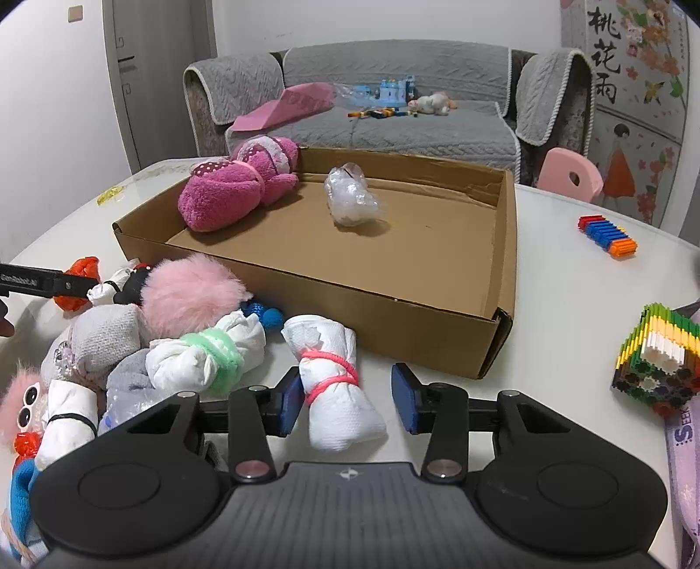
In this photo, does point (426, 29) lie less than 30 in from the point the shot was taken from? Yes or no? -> No.
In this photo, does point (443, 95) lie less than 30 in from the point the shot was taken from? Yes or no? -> No.
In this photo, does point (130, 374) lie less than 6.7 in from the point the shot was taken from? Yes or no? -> Yes.
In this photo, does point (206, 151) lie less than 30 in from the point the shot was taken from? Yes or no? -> No.
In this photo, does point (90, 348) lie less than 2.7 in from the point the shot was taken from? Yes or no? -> No.
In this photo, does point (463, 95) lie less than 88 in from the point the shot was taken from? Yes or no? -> Yes.
